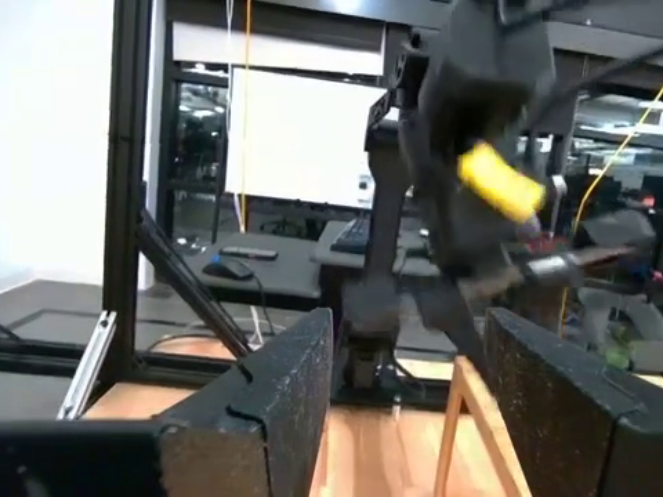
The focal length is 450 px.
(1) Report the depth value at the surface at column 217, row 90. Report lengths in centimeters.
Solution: Around 329.9cm.
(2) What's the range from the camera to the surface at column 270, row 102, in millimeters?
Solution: I'd estimate 3117mm.
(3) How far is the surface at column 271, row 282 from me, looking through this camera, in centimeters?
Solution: It's 102.8cm away.
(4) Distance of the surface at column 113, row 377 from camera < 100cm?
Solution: yes
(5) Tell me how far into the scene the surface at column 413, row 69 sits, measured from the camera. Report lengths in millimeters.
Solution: It's 310mm away.
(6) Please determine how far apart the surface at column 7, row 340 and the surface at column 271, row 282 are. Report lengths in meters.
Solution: Just about 0.477m.
